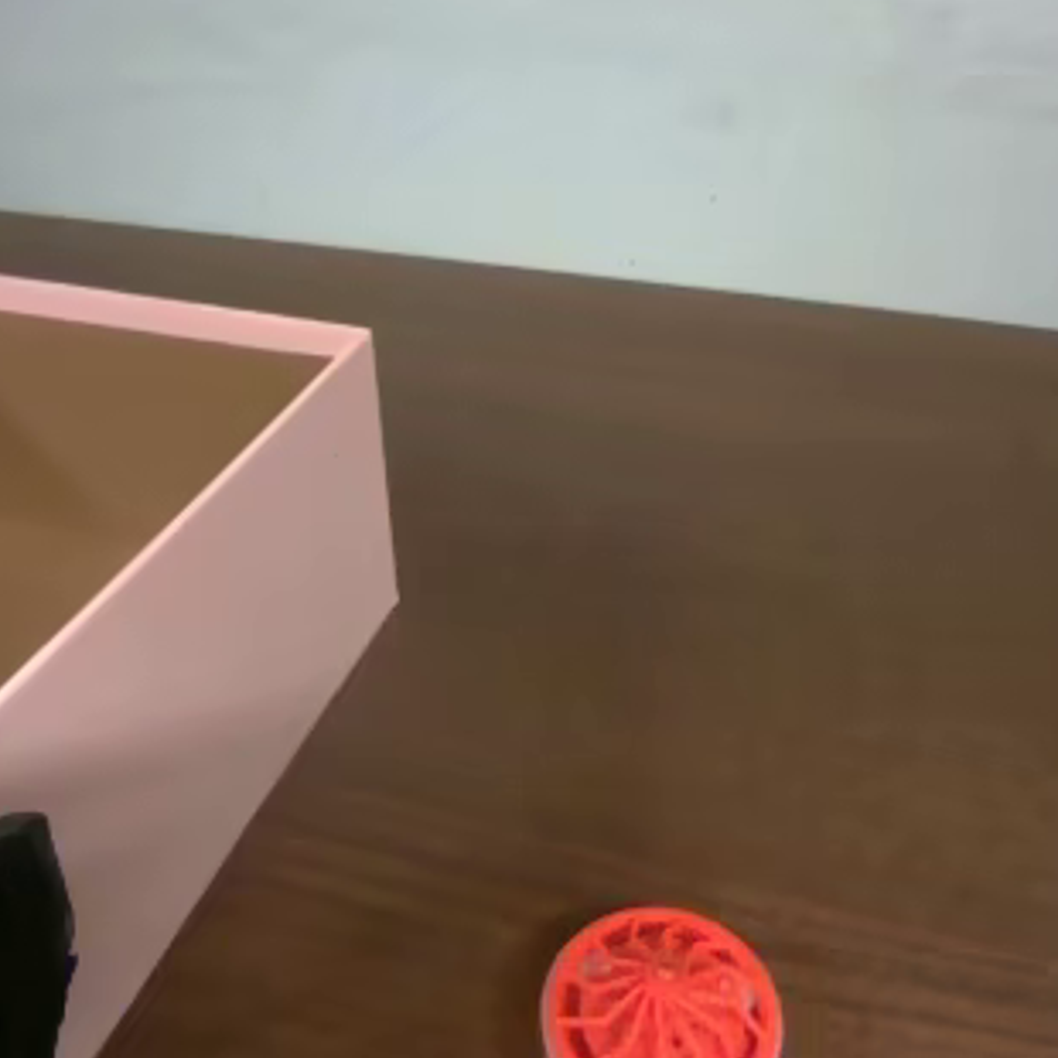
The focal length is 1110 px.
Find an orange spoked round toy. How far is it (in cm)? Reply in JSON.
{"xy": [660, 998], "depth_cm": 23.4}
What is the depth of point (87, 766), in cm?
22.6
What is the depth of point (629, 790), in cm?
32.0
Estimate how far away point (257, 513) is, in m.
0.279
